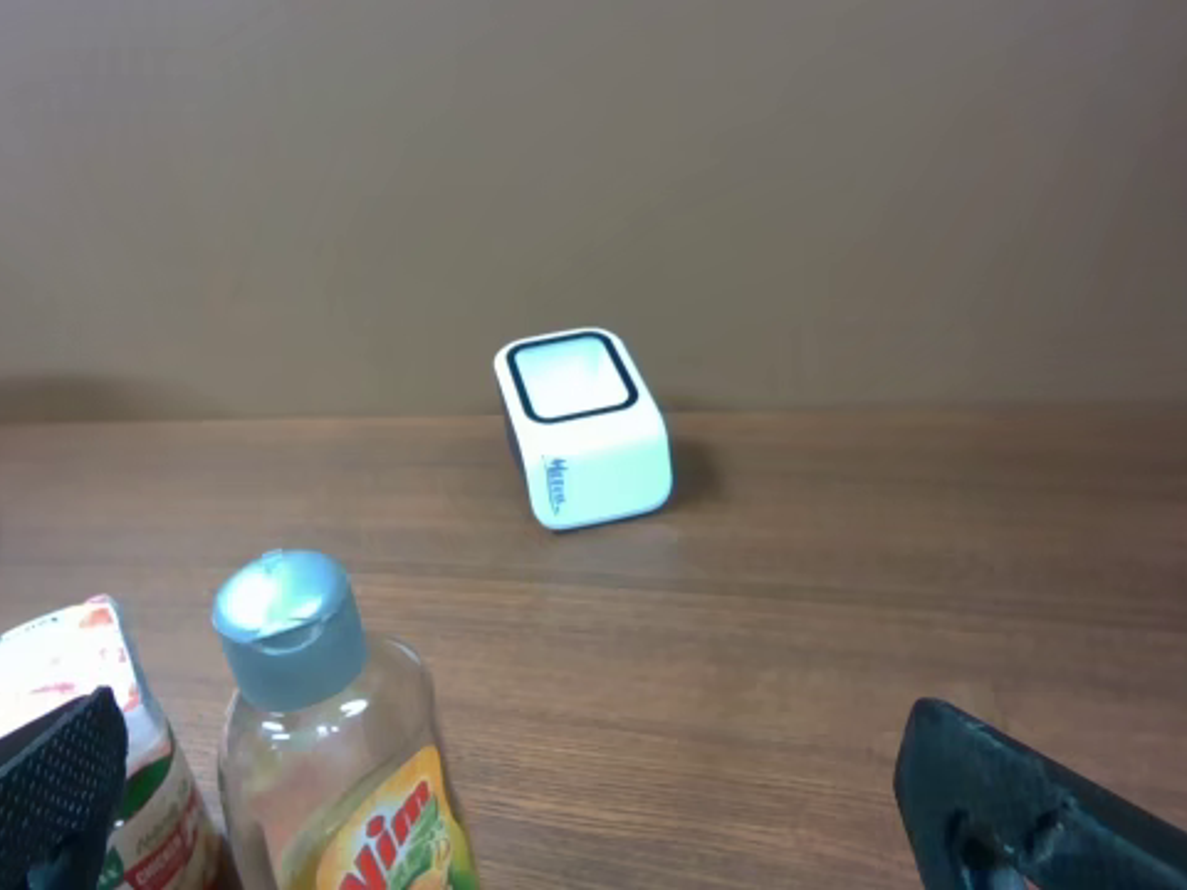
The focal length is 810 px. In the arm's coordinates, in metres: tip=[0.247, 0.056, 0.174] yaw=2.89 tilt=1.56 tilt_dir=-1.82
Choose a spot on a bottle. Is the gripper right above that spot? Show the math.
Bottle: pixel (340, 804)
Going straight down, the gripper lands: below the image
Error right in the image ≈ -0.051 m
Error up in the image ≈ 0.061 m
Image right, in the arm's axes = (cos(yaw), sin(yaw)) = (cos(2.89), sin(2.89)) = (-0.969, 0.249)
Image up, in the arm's axes = (-sin(yaw), cos(yaw)) = (-0.249, -0.969)
Move = error right · image right + error up · image up = -0.051 · (-0.969, 0.249) + 0.061 · (-0.249, -0.969) = (0.034, -0.072) m
Target = tip + move = (0.247, 0.056) + (0.034, -0.072) = (0.281, -0.016) m
Length of the move = √(0.034² + (-0.072)²) = 0.080 m
Lined up (within 0.02 m)? 0.080 ≥ 0.02, so no
